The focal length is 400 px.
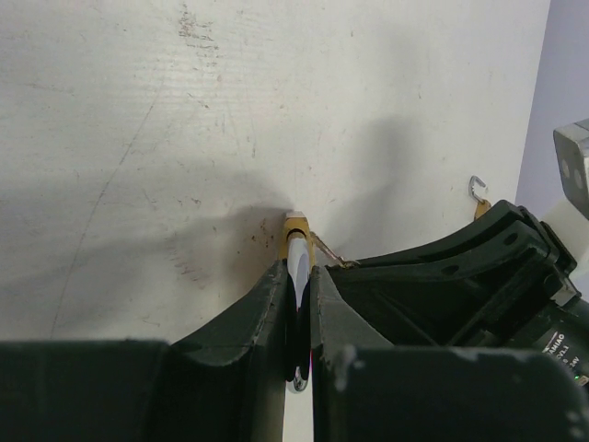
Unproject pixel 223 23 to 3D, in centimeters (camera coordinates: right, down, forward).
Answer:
(-2.9, -8.1, 16.5)

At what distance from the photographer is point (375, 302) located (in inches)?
8.70

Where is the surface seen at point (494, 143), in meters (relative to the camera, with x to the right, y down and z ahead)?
(0.253, -0.098, 0.489)

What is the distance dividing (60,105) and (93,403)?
4.83 inches

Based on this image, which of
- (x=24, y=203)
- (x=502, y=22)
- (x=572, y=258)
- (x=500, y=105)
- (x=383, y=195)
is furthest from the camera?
(x=500, y=105)

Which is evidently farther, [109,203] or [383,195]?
[383,195]

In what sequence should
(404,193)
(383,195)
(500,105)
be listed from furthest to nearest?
(500,105)
(404,193)
(383,195)

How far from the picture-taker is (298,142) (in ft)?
0.701

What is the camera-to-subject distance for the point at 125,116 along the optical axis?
0.469ft

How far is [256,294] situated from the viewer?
4.25 inches

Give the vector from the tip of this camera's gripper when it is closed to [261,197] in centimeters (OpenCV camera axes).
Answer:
(-1.9, -3.0, 5.2)

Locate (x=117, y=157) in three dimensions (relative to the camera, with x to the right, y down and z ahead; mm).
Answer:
(-63, -23, 144)

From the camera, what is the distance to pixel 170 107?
155 mm

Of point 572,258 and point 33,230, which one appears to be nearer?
point 33,230

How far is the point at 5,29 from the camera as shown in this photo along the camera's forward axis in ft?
0.373

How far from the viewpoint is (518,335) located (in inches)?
7.31

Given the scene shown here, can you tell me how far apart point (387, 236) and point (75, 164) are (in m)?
0.236

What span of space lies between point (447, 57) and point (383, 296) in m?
0.231

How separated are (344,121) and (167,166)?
4.80 inches

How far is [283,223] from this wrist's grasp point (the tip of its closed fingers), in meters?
0.071

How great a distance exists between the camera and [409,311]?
21.6 centimetres

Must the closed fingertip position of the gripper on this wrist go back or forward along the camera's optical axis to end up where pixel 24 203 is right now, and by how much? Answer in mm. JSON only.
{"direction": "back", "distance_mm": 24}

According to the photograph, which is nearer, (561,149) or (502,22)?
(561,149)

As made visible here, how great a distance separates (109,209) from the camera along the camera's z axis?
0.145 m

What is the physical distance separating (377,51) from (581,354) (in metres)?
0.207

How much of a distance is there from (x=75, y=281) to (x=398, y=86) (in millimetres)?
237

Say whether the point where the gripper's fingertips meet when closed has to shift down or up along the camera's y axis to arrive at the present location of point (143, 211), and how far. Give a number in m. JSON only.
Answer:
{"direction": "up", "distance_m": 0.022}
